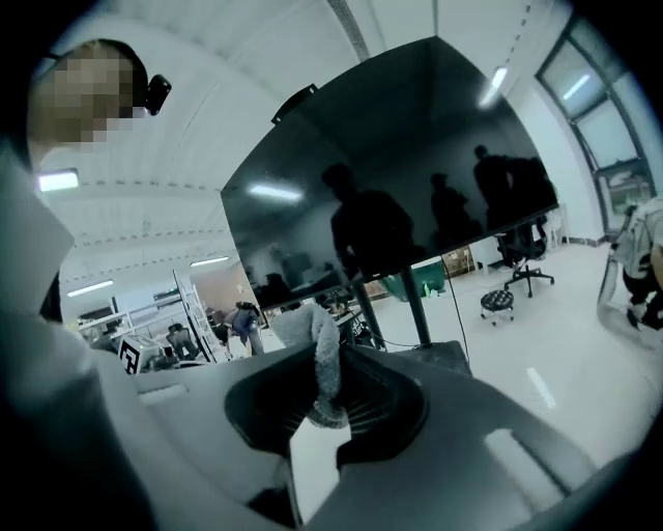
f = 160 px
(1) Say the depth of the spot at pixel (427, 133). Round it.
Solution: about 31 centimeters
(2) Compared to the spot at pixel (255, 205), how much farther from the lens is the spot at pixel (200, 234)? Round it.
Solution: about 236 centimeters
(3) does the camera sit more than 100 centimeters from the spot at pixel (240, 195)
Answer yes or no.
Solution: no
